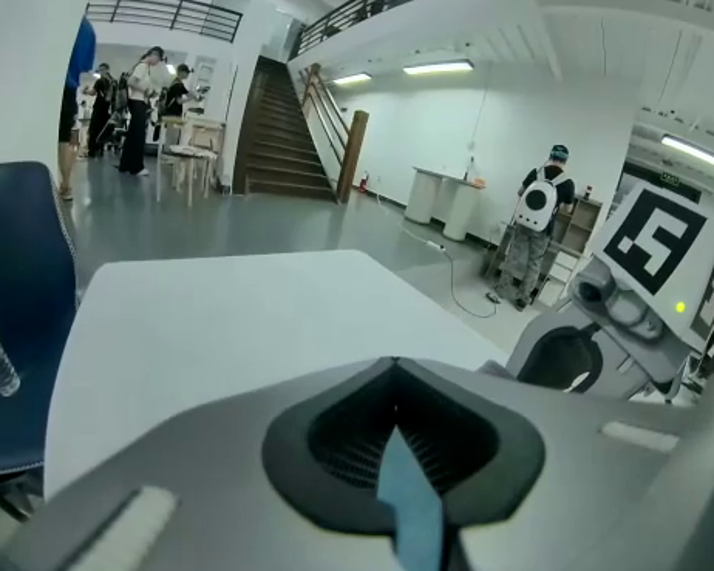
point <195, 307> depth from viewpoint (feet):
1
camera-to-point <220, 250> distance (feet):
4
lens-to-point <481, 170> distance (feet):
8
